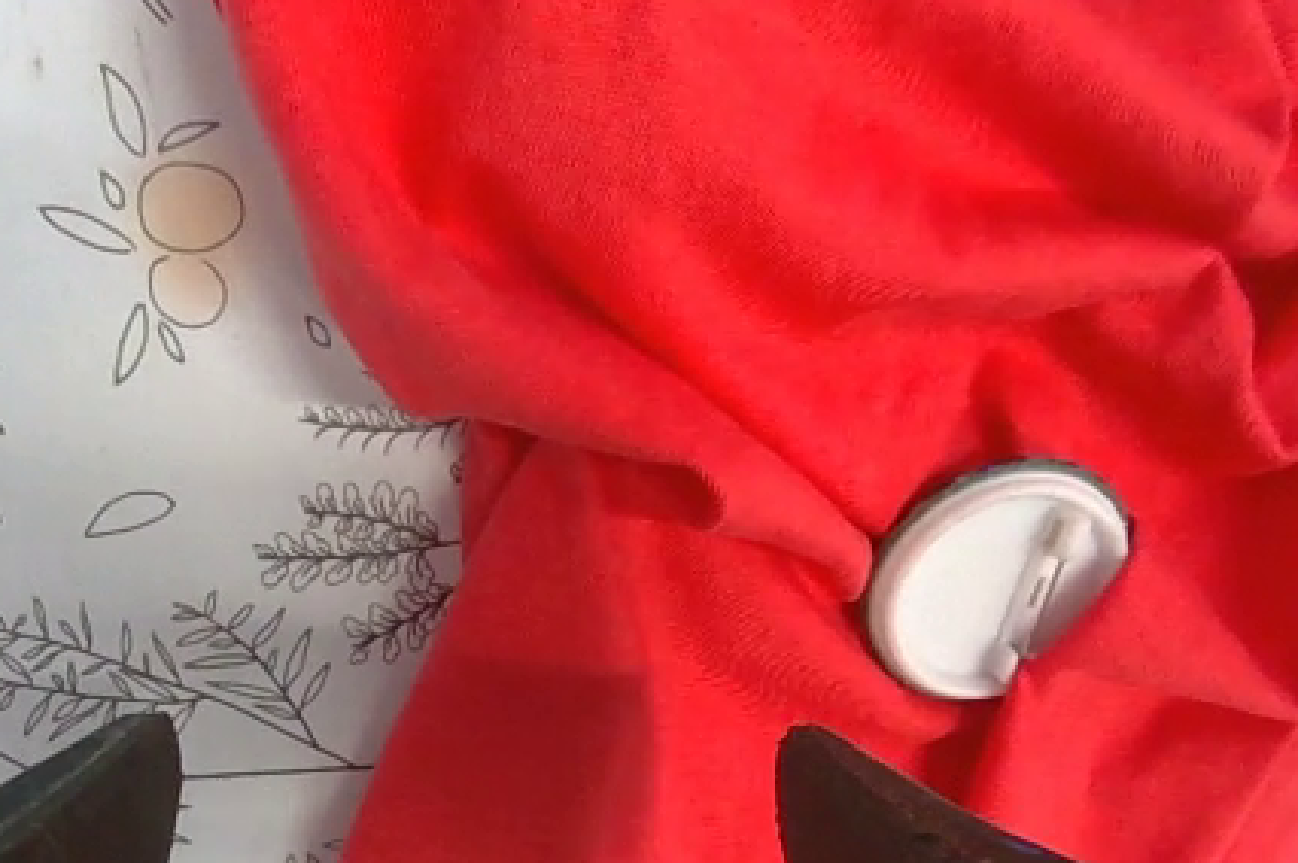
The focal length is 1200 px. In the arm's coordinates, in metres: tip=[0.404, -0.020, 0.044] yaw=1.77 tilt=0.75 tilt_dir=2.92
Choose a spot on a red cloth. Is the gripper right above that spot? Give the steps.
Red cloth: at (788, 195)
Spot straight below the gripper: (438, 717)
Gap right in the picture: about 0.039 m
Gap up in the picture: about 0.068 m
Picture right, in the arm's axes = (cos(yaw), sin(yaw)) = (cos(1.77), sin(1.77)) = (-0.198, 0.980)
Picture up, in the arm's axes = (-sin(yaw), cos(yaw)) = (-0.980, -0.198)
Move = gap right * picture right + gap up * picture up = 0.039 * (-0.198, 0.980) + 0.068 * (-0.980, -0.198) = (-0.074, 0.025) m
New position = tip + move = (0.404, -0.020) + (-0.074, 0.025) = (0.330, 0.005) m
Distance to move = sqrt((-0.074)^2 + 0.025^2) = 0.078 m
Lined up (within 0.02 m)? 0.078 >= 0.02, so no
